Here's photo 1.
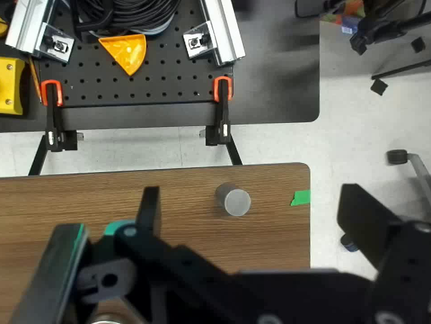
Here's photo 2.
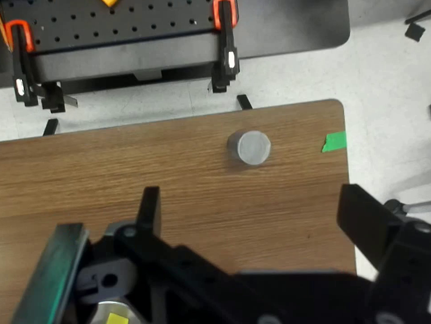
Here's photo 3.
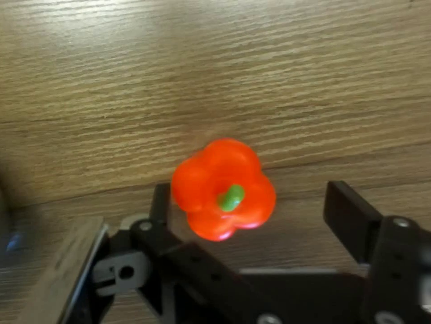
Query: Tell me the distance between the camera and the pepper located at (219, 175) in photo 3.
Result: 6.7 in
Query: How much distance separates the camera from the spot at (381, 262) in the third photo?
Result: 3.7 in
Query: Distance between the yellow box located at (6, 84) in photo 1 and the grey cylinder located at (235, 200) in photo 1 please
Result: 14.6 in
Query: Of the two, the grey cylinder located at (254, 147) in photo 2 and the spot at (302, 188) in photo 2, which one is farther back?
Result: The spot at (302, 188) in photo 2
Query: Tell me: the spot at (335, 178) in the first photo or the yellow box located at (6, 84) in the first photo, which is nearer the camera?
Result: The yellow box located at (6, 84) in the first photo
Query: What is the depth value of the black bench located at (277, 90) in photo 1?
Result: 22.6 in
